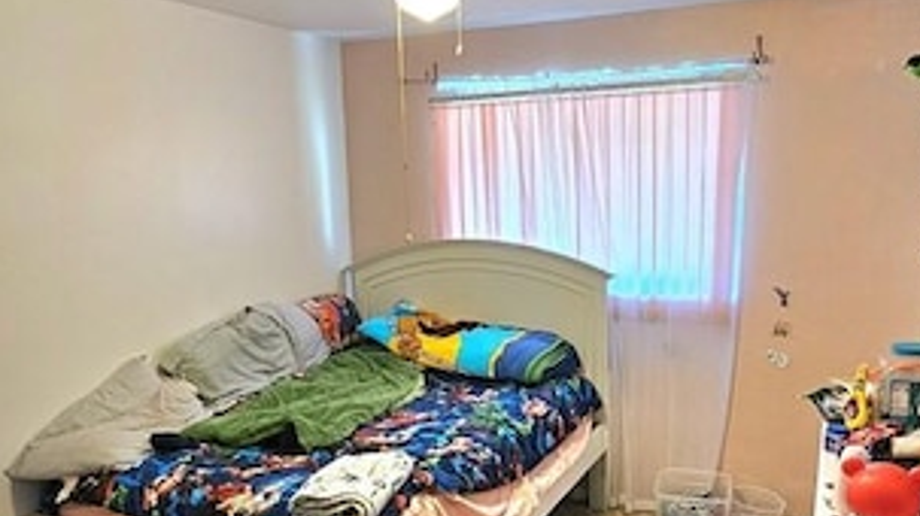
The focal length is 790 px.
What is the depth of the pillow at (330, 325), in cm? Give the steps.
Edges: (313, 295), (347, 343)
Physical span ~ 28.7 cm
Span in the image = sqrt((347 - 313)**2 + (343 - 295)**2) = 59 px
Distance from the camera = focal length * physical span / span in the image = 790 * 28.7 / 59 = 384.3 cm
